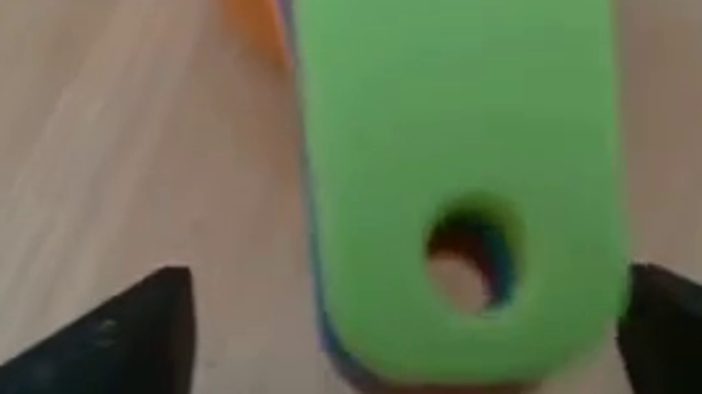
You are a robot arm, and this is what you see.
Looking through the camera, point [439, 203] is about 8.7 centimetres away.
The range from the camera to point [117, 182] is 15.4 centimetres.
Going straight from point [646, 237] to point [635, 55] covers 3.9 centimetres.
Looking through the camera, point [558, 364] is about 8.4 centimetres away.
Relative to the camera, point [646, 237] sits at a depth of 14.6 centimetres.
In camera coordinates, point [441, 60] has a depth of 9.1 centimetres.
